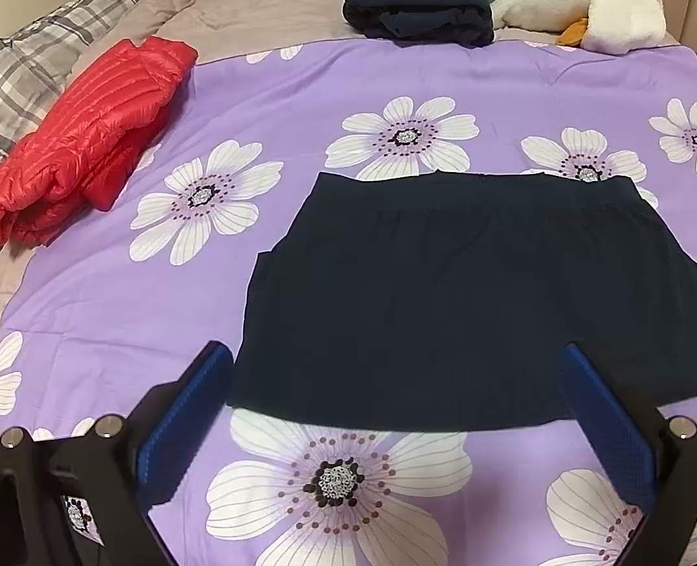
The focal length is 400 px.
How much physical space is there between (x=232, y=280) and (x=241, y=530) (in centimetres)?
30.0

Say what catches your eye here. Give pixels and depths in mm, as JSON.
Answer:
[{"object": "purple floral bedspread", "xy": [224, 278], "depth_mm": 497}, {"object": "white plush goose", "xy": [582, 1], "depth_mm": 577}]

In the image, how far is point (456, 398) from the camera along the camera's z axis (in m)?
0.36

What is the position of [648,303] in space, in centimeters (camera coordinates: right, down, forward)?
(34.4, 3.6, 36.6)

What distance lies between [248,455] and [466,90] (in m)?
0.70

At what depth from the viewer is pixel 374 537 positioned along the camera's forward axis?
301 mm

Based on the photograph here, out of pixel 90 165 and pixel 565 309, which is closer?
pixel 565 309

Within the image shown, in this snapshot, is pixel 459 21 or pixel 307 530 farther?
pixel 459 21

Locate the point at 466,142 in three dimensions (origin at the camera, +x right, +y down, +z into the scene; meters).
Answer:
(0.188, -0.223, 0.588)

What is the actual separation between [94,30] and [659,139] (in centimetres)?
144.6

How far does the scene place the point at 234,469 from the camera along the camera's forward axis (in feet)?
1.15

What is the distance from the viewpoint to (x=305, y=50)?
2.335 ft

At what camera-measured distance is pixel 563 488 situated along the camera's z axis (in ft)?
0.96

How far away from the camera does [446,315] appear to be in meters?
0.41

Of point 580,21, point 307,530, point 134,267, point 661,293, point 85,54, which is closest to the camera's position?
point 307,530

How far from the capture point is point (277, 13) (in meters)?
0.89

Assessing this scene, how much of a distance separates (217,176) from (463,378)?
492mm

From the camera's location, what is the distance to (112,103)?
0.60 metres
